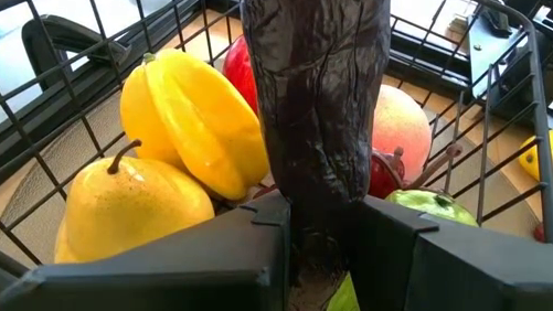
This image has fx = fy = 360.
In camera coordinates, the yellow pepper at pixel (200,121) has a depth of 19.9 cm.
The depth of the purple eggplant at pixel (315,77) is 8.0 cm.
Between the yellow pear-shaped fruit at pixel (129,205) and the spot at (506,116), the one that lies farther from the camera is the spot at (506,116).
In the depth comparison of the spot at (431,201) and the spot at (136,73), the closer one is the spot at (431,201).
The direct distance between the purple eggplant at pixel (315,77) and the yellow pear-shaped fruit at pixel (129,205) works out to 10.9 cm.
